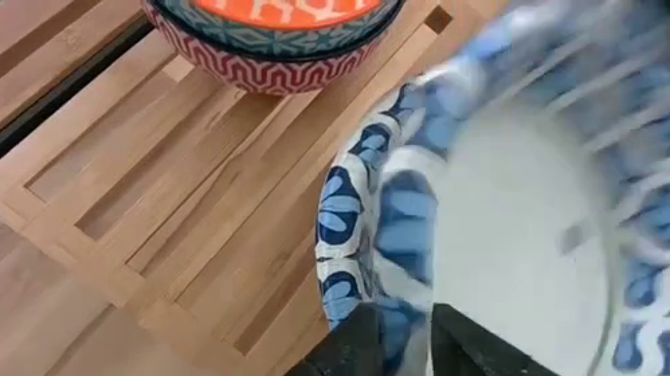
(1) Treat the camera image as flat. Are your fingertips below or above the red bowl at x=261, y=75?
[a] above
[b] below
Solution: b
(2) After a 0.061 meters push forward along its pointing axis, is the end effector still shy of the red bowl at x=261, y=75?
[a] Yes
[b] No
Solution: a
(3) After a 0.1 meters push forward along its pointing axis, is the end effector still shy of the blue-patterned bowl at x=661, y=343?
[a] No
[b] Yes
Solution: a
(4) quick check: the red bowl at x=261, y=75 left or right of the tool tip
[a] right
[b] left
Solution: b
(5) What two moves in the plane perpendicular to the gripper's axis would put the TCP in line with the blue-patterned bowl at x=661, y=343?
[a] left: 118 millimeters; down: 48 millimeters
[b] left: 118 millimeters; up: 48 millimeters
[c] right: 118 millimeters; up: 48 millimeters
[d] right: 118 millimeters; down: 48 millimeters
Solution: d
